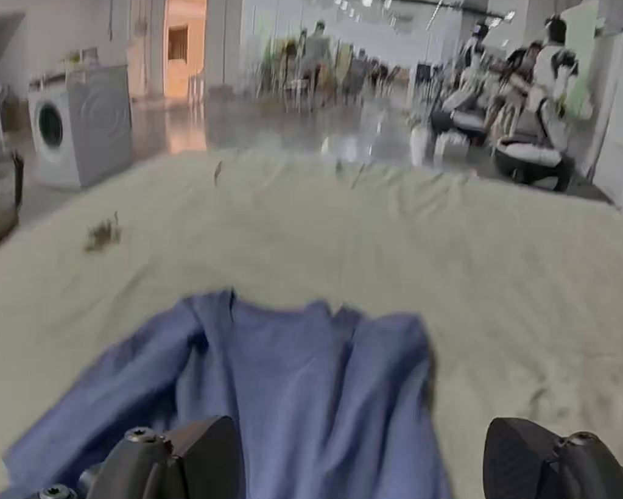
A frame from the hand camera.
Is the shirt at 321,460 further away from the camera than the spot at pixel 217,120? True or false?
False
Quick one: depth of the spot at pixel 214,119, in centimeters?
Somewhere near 451.9cm.
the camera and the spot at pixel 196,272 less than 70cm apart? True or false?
True
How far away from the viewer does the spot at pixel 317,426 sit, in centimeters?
Maybe 26.9cm.
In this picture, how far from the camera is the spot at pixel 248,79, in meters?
Approximately 6.405m.
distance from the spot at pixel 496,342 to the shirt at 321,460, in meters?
Approximately 0.270m.
